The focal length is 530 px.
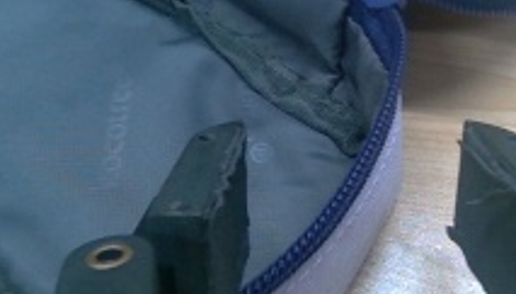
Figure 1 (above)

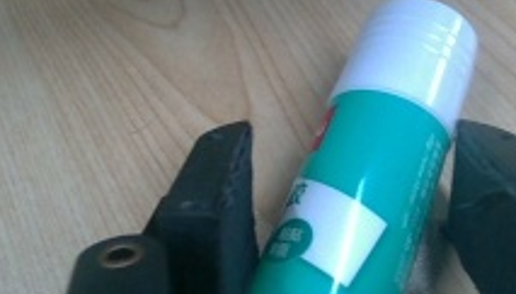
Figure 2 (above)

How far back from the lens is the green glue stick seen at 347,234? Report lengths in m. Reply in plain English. Approximately 0.08 m.
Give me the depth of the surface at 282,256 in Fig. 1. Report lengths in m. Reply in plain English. That's 0.09 m.
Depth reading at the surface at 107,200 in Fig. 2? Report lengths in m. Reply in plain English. I'd estimate 0.12 m.
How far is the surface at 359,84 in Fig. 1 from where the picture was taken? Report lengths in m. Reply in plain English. 0.14 m.
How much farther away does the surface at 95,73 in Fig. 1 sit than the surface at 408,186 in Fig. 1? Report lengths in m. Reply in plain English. Just about 0.03 m.
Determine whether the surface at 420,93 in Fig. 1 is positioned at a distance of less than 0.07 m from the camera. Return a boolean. False
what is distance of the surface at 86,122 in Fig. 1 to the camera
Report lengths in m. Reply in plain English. The depth is 0.16 m.
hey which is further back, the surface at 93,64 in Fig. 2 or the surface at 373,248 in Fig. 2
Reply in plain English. I'd go with the surface at 93,64 in Fig. 2.
